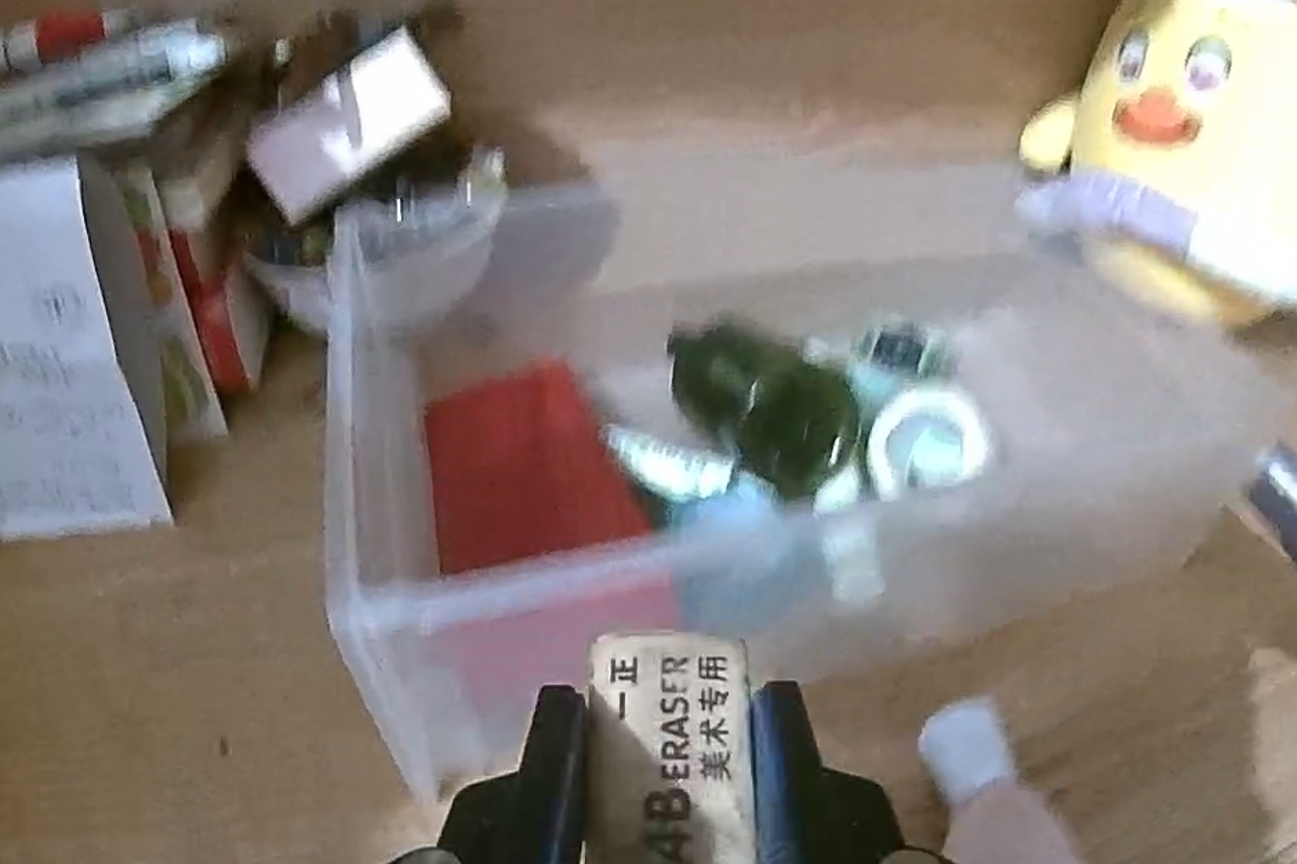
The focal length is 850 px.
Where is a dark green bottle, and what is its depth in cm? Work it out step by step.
Position in the image: (792, 418)
Edges: (723, 447), (800, 351)
Apparent size = sqrt((800 - 723)^2 + (447 - 351)^2) = 123 px
Physical size: about 3.4 cm
Depth = focal length * physical size / apparent size = 850 * 3.4 / 123 = 23.5 cm
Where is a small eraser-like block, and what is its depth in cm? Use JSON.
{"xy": [669, 699], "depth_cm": 12.7}
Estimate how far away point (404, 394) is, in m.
0.28
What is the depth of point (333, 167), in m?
0.27
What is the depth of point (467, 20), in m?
0.31
